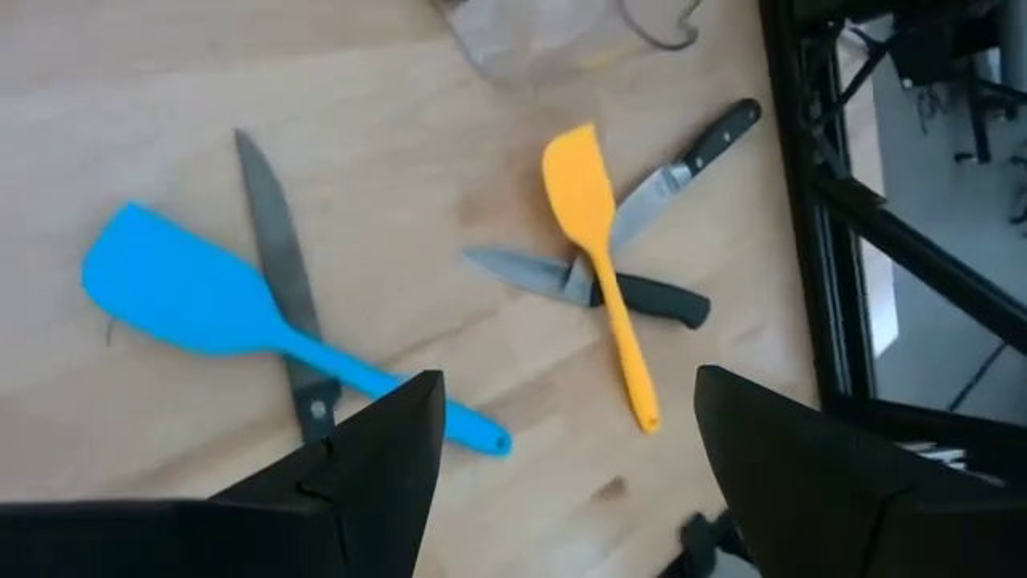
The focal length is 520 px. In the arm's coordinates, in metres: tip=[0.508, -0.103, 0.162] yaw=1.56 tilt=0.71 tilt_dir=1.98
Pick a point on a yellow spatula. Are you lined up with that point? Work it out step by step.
Yellow spatula: at (594, 241)
Where the gripper would land if lowered straight down: (326, 315)
Error right in the image ≈ 0.143 m
Error up in the image ≈ 0.034 m
Image right, in the arm's axes = (cos(yaw), sin(yaw)) = (cos(1.56), sin(1.56)) = (0.011, 1.000)
Image up, in the arm's axes = (-sin(yaw), cos(yaw)) = (-1.000, 0.011)
Move = error right × image right + error up × image up = 0.143 × (0.011, 1.000) + 0.034 × (-1.000, 0.011) = (-0.032, 0.143) m
New position = tip + move = (0.508, -0.103) + (-0.032, 0.143) = (0.476, 0.040) m
Length of the move = √((-0.032)² + 0.143²) = 0.147 m
Lined up (within 0.02 m)? 0.147 ≥ 0.02, so no
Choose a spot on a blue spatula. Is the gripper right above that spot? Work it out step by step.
Blue spatula: at (191, 297)
Where the gripper would land if lowered straight down: (326, 315)
Error right in the image ≈ -0.052 m
Error up in the image ≈ 0.011 m
Image right, in the arm's axes = (cos(yaw), sin(yaw)) = (cos(1.56), sin(1.56)) = (0.011, 1.000)
Image up, in the arm's axes = (-sin(yaw), cos(yaw)) = (-1.000, 0.011)
Move = error right × image right + error up × image up = -0.052 × (0.011, 1.000) + 0.011 × (-1.000, 0.011) = (-0.012, -0.052) m
New position = tip + move = (0.508, -0.103) + (-0.012, -0.052) = (0.496, -0.155) m
Length of the move = √((-0.012)² + (-0.052)²) = 0.053 m
Lined up (within 0.02 m)? 0.053 ≥ 0.02, so no
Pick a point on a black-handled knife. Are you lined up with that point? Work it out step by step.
Black-handled knife: at (283, 275)
Where the gripper would land if lowered straight down: (326, 315)
Error right in the image ≈ -0.018 m
Error up in the image ≈ 0.019 m
Image right, in the arm's axes = (cos(yaw), sin(yaw)) = (cos(1.56), sin(1.56)) = (0.011, 1.000)
Image up, in the arm's axes = (-sin(yaw), cos(yaw)) = (-1.000, 0.011)
Move = error right × image right + error up × image up = -0.018 × (0.011, 1.000) + 0.019 × (-1.000, 0.011) = (-0.019, -0.018) m
New position = tip + move = (0.508, -0.103) + (-0.019, -0.018) = (0.489, -0.121) m
Length of the move = √((-0.019)² + (-0.018)²) = 0.026 m
Lined up (within 0.02 m)? 0.026 ≥ 0.02, so no
